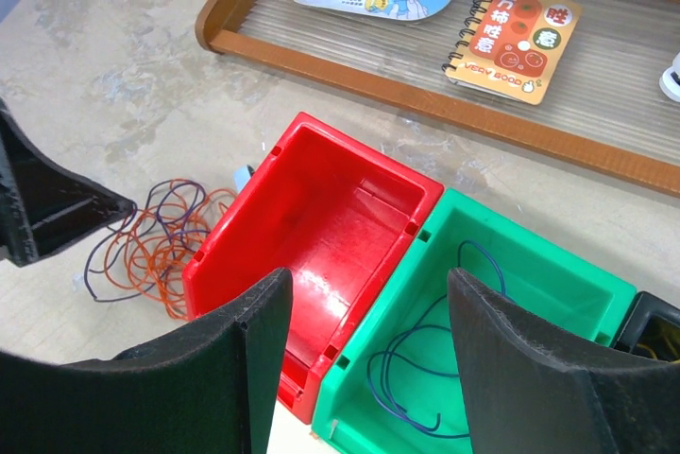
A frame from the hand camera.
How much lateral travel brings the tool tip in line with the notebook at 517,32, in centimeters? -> 12.1 cm right
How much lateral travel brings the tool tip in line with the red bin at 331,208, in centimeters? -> 3.4 cm left
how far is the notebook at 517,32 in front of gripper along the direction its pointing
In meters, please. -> 0.259 m
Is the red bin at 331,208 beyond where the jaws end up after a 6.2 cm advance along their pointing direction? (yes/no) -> yes
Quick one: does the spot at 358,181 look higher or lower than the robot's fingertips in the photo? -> higher
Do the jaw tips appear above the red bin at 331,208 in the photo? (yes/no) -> no
